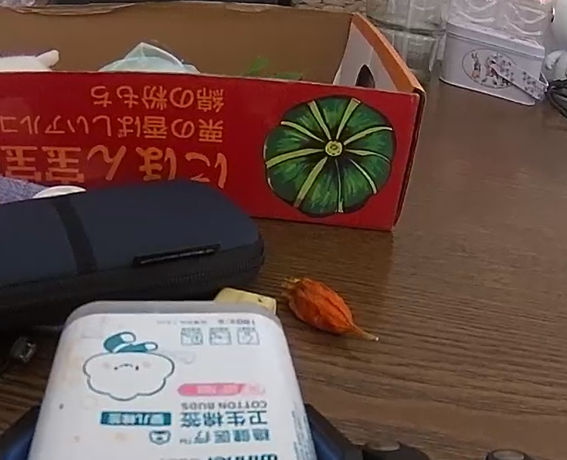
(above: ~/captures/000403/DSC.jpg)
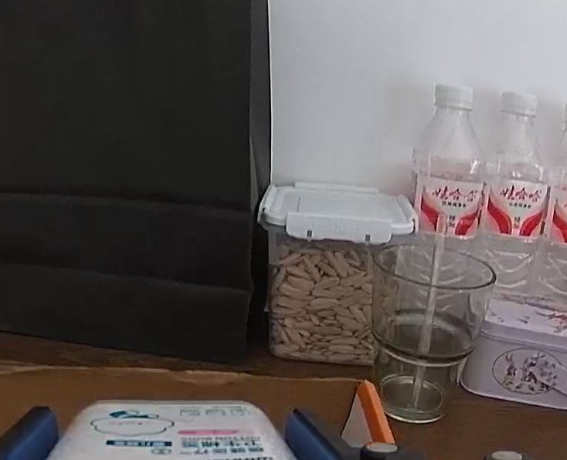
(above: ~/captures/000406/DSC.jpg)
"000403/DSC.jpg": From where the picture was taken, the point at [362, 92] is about 24.2 cm away.
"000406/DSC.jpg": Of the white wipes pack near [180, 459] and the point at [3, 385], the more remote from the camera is the point at [3, 385].
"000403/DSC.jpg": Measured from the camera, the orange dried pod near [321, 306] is 20.7 cm away.
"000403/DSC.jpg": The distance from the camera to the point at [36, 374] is 17.5 cm.
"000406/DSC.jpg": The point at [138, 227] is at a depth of 43.8 cm.
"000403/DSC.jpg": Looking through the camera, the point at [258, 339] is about 12.8 cm away.
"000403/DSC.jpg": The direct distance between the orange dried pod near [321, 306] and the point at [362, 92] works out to 9.5 cm.
